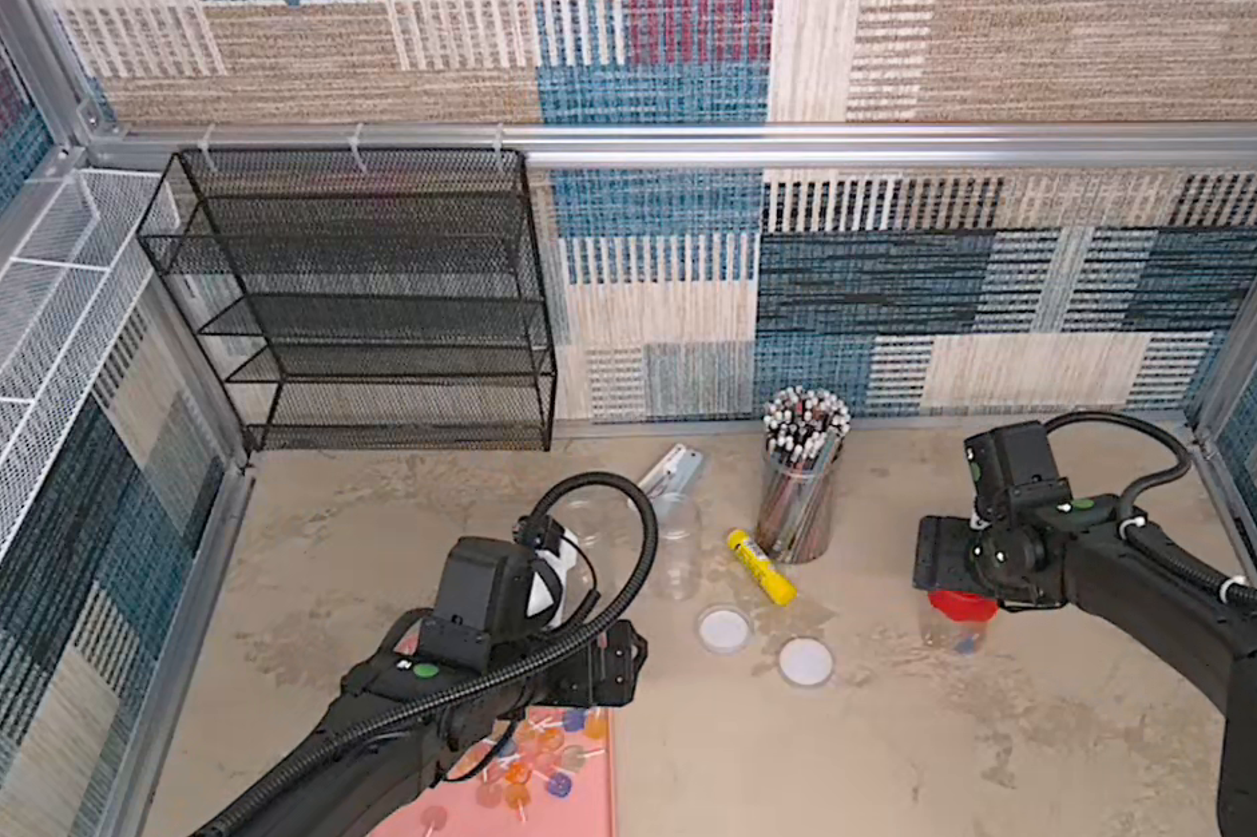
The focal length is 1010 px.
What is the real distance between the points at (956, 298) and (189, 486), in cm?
91.1
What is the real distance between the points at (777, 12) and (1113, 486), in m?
0.503
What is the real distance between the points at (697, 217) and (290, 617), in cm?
60.1
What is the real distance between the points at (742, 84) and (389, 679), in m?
0.640
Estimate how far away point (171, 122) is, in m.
0.952
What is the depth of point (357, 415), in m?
1.242
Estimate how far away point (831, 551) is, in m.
1.110
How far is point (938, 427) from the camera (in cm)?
126.2
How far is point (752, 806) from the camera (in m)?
0.930
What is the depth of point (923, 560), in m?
0.911
